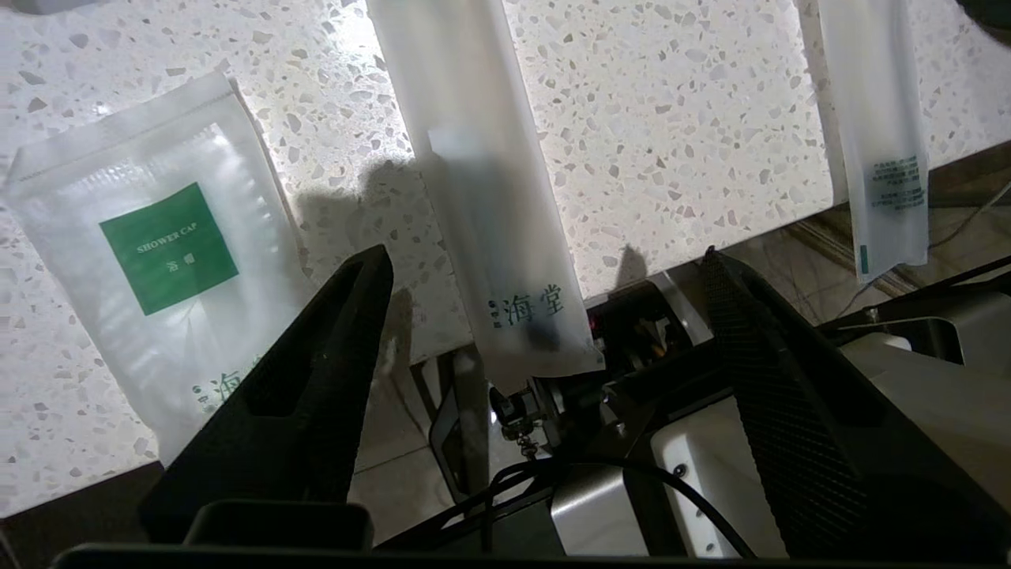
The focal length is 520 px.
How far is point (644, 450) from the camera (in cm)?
34.4
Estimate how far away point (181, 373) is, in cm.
14.4
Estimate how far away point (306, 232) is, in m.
0.157
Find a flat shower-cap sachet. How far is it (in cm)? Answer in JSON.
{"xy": [167, 254], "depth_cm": 14.2}
